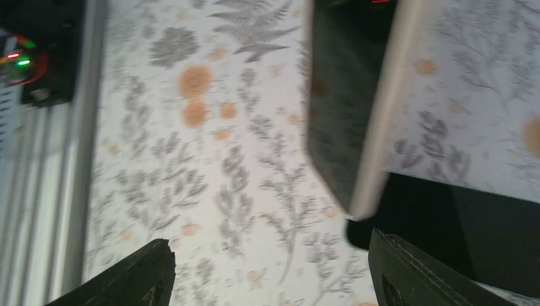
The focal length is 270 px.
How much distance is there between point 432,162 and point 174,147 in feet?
0.824

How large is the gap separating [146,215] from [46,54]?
0.822 feet

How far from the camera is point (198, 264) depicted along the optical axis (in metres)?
0.254

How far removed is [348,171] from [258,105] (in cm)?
15.5

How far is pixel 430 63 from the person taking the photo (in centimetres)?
26.4

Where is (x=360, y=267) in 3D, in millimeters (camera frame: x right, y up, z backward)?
(75, -94, -229)

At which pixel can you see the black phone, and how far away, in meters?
[484,236], 0.211 meters

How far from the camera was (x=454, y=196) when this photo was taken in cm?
22.3

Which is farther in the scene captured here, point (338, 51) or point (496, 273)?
point (496, 273)

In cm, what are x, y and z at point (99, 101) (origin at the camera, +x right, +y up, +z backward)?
(-20.7, 6.5, -32.7)

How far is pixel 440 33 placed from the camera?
27.0cm

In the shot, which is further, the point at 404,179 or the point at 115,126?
the point at 115,126

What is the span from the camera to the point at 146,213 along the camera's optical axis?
0.908 ft

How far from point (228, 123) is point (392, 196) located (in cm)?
17.2

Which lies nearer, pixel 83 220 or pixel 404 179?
pixel 404 179

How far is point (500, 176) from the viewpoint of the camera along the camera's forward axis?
0.227 metres

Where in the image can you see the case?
(344,95)

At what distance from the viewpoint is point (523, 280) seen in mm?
199

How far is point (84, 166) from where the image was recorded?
1.005 feet
